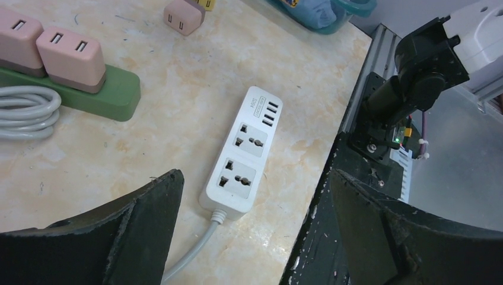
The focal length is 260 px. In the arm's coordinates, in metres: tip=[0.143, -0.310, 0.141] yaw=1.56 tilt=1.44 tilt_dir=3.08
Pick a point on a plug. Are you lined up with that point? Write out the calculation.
Plug: at (70, 50)
Going straight down, the gripper lands at: (214, 224)
Gap right in the picture: about -0.140 m
Gap up in the picture: about 0.105 m
Picture right, in the arm's axes = (cos(yaw), sin(yaw)) = (cos(1.56), sin(1.56)) = (0.011, 1.000)
Picture up, in the arm's axes = (-sin(yaw), cos(yaw)) = (-1.000, 0.011)
Move = gap right * picture right + gap up * picture up = -0.140 * (0.011, 1.000) + 0.105 * (-1.000, 0.011) = (-0.107, -0.139) m
Goal = tip + move = (0.143, -0.310) + (-0.107, -0.139) = (0.036, -0.449) m
Distance to move = sqrt((-0.107)^2 + (-0.139)^2) = 0.175 m
Lined up (within 0.02 m)? 0.175 >= 0.02, so no
